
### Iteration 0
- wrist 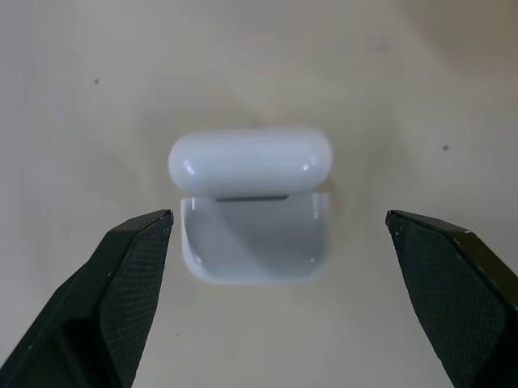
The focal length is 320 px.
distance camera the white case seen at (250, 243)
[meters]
0.112m

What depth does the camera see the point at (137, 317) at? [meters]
0.072m

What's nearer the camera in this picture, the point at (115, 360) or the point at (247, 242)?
the point at (115, 360)

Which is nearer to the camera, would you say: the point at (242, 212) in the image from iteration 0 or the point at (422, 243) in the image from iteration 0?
the point at (422, 243) in the image from iteration 0


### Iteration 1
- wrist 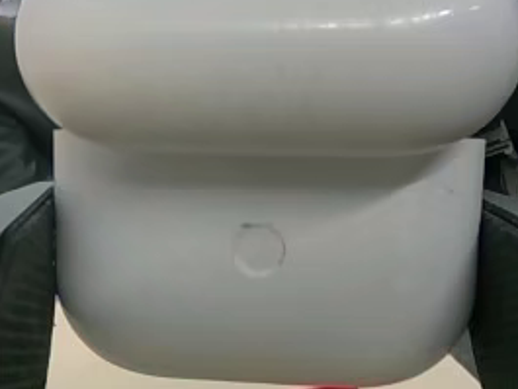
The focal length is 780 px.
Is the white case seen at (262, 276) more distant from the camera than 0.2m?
nope

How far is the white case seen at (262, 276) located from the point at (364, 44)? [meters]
0.029m

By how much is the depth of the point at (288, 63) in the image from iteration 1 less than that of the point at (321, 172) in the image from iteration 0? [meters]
0.024m

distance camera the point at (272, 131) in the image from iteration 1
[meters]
0.082m

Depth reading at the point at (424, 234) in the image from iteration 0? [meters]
0.081m

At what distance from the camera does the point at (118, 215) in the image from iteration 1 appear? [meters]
0.091m

